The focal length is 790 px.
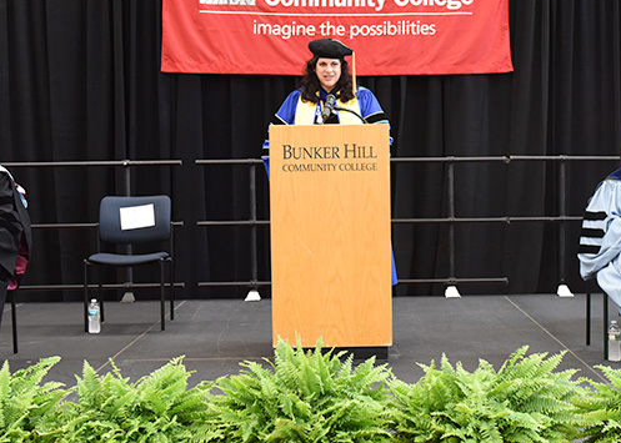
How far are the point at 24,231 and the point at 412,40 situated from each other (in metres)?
3.02

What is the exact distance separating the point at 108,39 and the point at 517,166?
313cm

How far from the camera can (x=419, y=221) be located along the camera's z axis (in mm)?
5409

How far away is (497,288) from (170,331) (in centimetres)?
249

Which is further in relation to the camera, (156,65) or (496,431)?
(156,65)

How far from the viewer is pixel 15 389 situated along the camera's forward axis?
2.30m

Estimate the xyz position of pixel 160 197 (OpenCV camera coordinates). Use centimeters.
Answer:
(-94, -15, 504)

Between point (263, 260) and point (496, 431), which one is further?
point (263, 260)

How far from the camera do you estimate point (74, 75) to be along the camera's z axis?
581 cm

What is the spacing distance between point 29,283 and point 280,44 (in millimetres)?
2552

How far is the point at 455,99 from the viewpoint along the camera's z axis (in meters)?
5.78

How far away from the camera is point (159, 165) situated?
5.70 meters

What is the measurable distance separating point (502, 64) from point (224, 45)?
2.00 m

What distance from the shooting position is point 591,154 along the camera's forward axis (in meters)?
5.89

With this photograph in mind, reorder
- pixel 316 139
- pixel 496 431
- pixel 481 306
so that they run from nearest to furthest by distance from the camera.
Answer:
pixel 496 431, pixel 316 139, pixel 481 306

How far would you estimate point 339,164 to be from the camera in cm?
355

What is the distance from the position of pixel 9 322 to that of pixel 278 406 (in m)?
3.42

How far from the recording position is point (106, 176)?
5849 millimetres

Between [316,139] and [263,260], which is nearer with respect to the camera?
[316,139]

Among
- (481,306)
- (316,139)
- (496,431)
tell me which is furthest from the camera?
(481,306)

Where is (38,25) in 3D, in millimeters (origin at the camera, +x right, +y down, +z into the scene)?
(-1971, -1422, 5793)

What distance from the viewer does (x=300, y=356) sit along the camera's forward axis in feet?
7.34

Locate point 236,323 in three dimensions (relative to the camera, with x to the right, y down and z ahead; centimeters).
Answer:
(-44, 61, 480)
